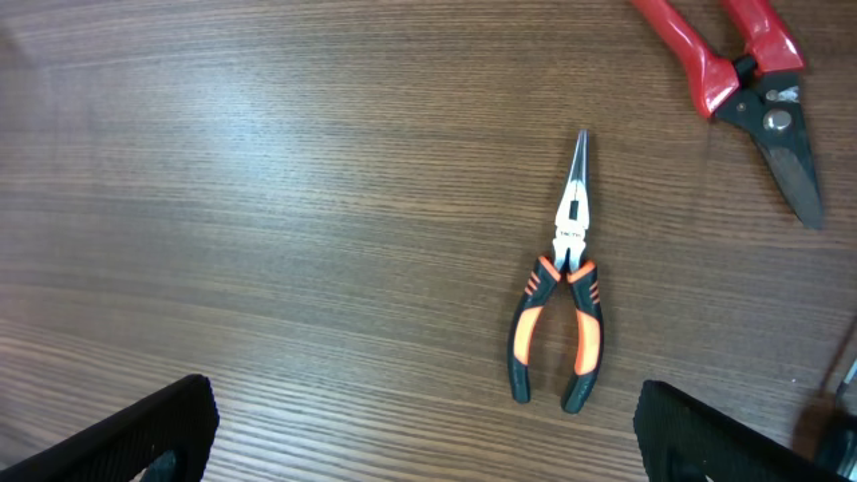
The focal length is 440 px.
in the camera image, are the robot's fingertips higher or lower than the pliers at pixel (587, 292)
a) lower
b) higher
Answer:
a)
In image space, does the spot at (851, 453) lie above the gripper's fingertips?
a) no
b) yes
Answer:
a)
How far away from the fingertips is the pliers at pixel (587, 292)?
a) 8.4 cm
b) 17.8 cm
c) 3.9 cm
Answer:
b)
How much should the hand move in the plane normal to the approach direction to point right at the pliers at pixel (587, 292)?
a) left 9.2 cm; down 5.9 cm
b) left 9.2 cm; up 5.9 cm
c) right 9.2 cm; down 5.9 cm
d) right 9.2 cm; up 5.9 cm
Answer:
c)
